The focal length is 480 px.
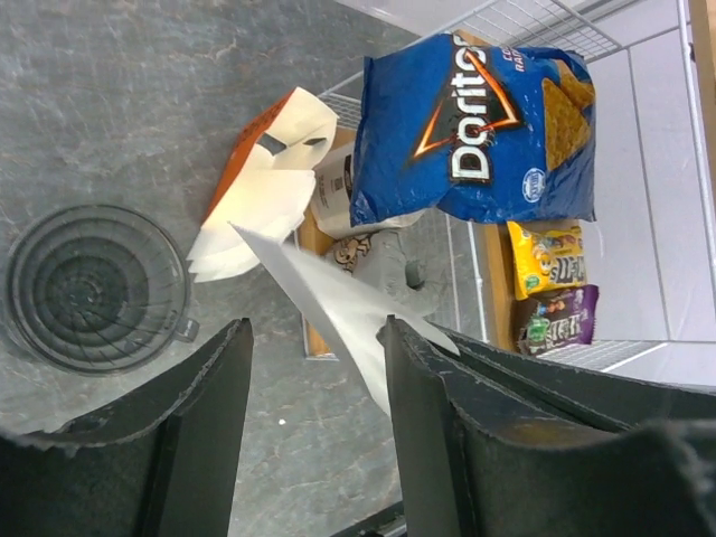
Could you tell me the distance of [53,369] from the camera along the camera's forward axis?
1.305ft

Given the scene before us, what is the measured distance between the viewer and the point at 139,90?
1.557 feet

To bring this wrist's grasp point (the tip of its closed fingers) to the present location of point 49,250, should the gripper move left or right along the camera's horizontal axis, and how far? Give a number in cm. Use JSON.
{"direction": "left", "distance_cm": 17.4}

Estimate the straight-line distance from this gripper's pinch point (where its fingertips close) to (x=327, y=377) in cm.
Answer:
46.8

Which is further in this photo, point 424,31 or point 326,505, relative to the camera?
point 424,31

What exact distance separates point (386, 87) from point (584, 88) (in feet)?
0.571

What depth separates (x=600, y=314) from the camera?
531 mm

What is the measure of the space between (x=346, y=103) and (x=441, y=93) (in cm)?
18.5

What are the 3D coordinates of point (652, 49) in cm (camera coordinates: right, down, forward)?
(28.6, -21.3, 48.9)

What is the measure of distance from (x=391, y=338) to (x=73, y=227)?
0.238m

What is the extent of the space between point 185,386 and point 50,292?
0.270 m

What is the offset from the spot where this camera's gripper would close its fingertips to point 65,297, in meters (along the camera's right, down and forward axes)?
(-0.191, 0.001, 0.173)

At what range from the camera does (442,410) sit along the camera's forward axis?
83 mm

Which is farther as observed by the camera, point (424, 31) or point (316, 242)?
point (424, 31)

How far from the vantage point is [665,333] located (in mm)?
488

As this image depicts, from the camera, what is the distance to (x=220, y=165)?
1.741 feet

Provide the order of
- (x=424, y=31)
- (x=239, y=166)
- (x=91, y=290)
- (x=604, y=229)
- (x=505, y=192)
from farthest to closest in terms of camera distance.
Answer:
(x=424, y=31), (x=604, y=229), (x=239, y=166), (x=505, y=192), (x=91, y=290)

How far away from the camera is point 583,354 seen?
0.476m

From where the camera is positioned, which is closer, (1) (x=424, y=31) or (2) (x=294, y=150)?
(2) (x=294, y=150)

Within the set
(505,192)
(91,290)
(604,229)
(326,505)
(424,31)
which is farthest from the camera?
(424,31)

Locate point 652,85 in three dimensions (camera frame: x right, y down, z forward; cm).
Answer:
(28.7, -17.9, 49.0)

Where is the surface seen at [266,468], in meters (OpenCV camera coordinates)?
(-0.102, 0.223, 0.530)

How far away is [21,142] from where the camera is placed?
398mm

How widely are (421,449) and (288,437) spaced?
49.2cm

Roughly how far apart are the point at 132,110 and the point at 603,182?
0.492 meters

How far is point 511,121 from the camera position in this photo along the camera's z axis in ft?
1.344

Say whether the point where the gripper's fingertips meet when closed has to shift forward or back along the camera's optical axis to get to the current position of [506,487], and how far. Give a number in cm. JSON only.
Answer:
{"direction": "back", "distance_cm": 9.4}
